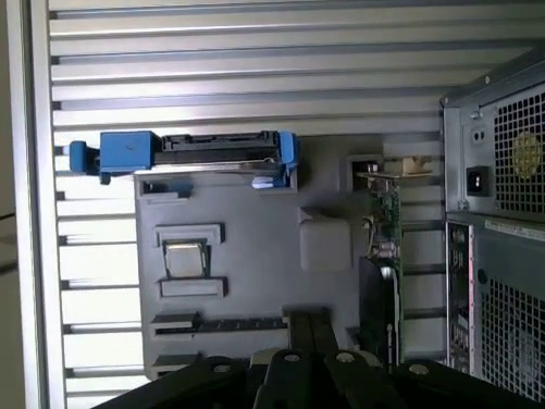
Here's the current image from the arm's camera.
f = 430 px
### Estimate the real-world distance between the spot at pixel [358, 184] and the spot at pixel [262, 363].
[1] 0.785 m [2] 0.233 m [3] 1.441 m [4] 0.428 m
2

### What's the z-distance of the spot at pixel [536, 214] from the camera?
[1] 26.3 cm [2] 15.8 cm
1

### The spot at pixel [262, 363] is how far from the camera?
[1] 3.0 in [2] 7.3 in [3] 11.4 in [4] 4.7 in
4

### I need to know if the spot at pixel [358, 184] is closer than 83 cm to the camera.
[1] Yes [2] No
1

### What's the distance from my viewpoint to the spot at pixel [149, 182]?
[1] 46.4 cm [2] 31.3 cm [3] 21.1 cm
2

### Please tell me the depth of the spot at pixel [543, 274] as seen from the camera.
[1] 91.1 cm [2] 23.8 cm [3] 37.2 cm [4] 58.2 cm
2

